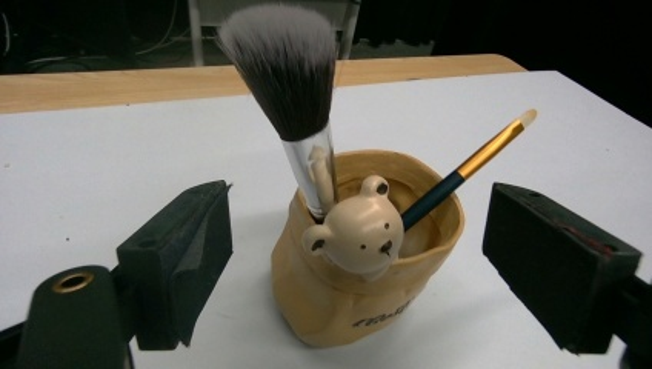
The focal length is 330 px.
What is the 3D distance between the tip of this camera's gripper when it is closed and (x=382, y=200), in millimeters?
9

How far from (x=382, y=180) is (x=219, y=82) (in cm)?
31.1

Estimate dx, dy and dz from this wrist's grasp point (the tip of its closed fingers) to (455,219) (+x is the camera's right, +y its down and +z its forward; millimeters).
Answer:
(50, 8, 39)

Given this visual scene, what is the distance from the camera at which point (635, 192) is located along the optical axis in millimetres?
323

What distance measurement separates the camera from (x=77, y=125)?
10.16 inches

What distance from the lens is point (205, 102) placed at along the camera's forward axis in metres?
0.31

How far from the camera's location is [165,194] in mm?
226

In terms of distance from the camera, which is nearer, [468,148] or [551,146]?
[468,148]

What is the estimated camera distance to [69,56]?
1.45 meters

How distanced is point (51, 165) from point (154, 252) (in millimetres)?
230

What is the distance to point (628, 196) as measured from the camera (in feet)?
1.04

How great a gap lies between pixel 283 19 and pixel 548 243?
0.08 metres

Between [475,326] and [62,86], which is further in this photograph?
[62,86]

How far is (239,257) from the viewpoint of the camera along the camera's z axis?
0.20m

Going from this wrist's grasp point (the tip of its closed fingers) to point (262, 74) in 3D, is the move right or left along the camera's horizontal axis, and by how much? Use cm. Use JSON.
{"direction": "left", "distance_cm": 2.3}

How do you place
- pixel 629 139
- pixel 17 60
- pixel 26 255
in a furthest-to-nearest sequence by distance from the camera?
pixel 17 60
pixel 629 139
pixel 26 255

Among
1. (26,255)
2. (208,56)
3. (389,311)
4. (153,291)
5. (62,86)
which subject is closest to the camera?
(153,291)

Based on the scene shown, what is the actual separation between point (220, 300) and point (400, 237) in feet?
0.39

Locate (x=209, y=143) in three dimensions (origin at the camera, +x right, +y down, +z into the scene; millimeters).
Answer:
(-94, -33, 269)

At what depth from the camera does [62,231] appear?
195 mm

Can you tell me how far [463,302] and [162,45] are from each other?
1.84 m

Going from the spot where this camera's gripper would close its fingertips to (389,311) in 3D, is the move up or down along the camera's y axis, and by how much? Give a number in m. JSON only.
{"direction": "down", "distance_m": 0.051}

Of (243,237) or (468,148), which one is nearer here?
(243,237)

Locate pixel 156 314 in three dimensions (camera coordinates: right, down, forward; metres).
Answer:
(-0.034, 0.026, 0.066)

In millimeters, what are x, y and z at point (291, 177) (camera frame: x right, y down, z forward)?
(-27, -6, 257)

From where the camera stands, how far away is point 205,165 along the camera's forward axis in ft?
0.82

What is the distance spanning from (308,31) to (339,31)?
1.79m
